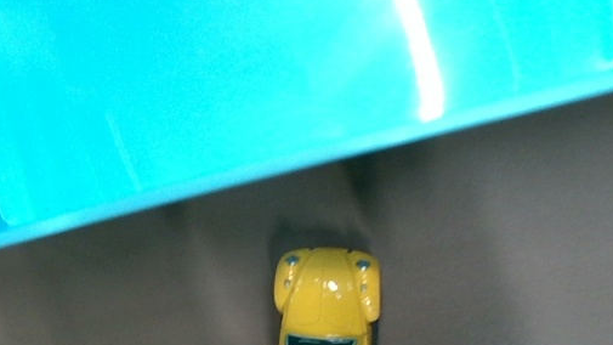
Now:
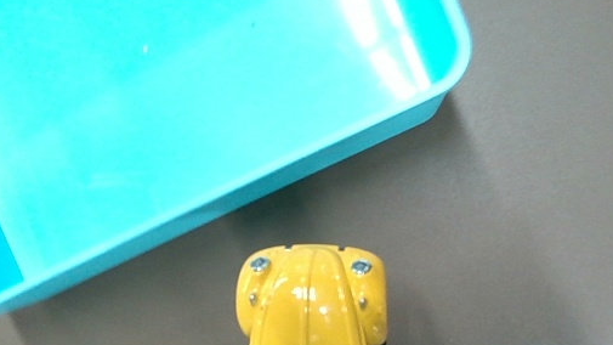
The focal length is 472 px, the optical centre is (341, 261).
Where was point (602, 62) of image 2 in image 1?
out of view
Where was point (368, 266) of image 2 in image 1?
moved
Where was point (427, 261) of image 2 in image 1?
[557, 264]
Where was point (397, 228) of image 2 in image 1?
[528, 217]
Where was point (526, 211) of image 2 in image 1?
out of view
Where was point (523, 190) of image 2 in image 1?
out of view
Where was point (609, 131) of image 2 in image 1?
out of view
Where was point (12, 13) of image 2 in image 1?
out of view
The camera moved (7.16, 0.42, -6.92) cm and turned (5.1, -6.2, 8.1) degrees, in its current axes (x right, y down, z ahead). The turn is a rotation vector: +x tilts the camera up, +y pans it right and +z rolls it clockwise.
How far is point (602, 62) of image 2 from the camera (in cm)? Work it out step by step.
Match in image 1: out of view, so can't triangulate
Depth by eye ≈ 23.9 cm
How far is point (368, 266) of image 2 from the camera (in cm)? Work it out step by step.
Match in image 1: it moved, so can't triangulate
Depth by eye ≈ 14.5 cm
